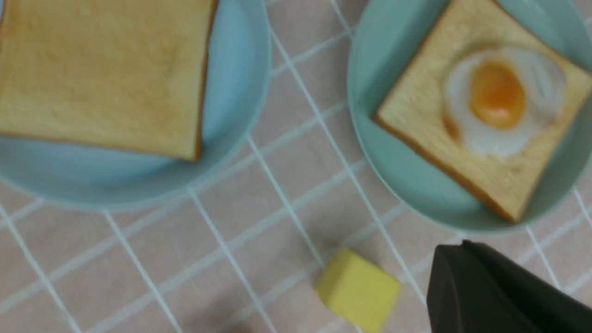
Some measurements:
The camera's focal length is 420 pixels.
1. Find the depth of pixel (124, 274). Use cm. Number only.
25.9
2. What is the direct line distance between pixel (553, 120) and pixel (198, 225), in cm? Number only.
24.9
3. what's the real distance pixel (109, 244) to pixel (124, 274)
Use cm. Number only.
2.0
